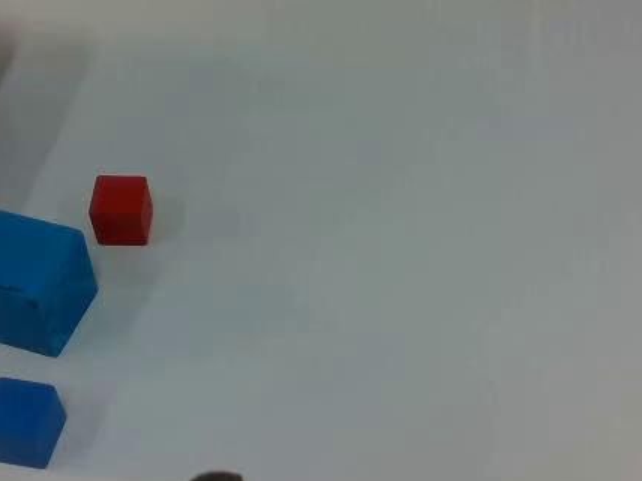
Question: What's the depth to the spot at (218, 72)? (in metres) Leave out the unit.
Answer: 0.656

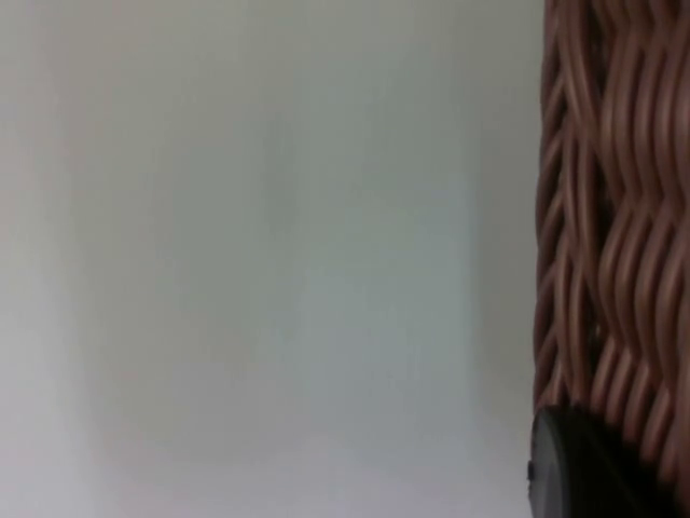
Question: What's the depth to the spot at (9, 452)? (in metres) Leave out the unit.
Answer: 0.210

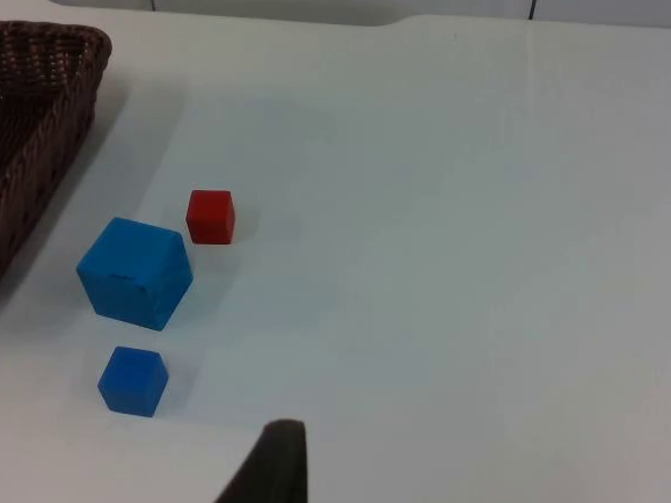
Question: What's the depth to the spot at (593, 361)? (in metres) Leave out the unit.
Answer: 0.470

